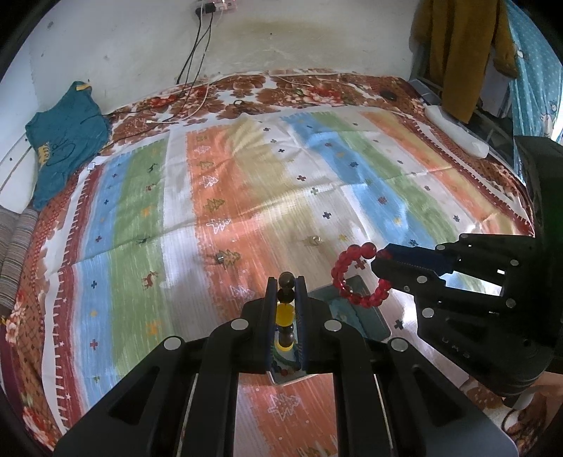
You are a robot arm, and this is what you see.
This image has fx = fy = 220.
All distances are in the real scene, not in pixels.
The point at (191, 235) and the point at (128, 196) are 23.1 cm apart.
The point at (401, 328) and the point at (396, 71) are 141.3 cm apart.
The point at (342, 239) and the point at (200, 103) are 74.3 cm apart.
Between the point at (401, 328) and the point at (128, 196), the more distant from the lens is the point at (128, 196).
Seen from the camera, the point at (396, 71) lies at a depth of 93.0 cm.
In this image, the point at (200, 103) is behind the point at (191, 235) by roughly 34.7 cm.
